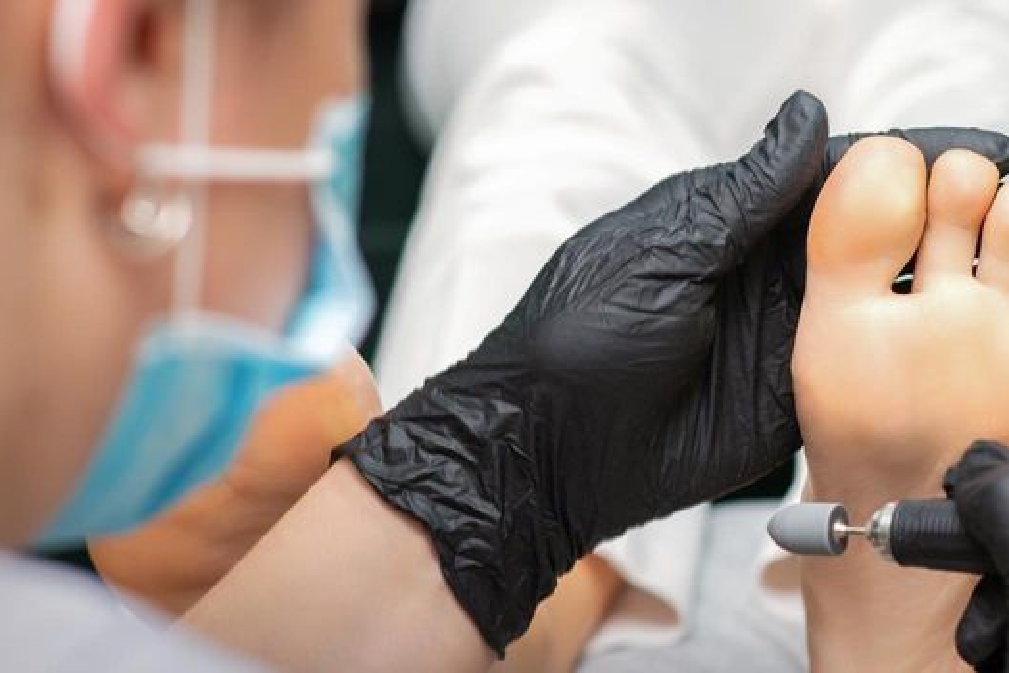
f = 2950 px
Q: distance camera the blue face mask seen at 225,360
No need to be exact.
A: about 77 cm
